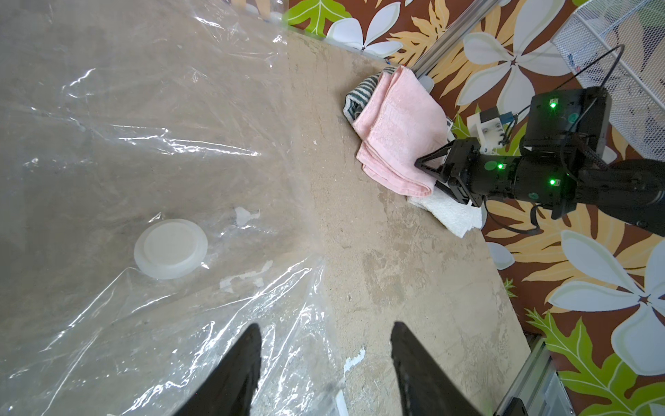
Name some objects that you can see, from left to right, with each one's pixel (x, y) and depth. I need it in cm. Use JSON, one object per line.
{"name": "clear plastic sheet", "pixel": [119, 118], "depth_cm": 24.1}
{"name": "white plastic lid", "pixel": [170, 249], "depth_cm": 20.4}
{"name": "striped towel", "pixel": [356, 100], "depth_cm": 40.8}

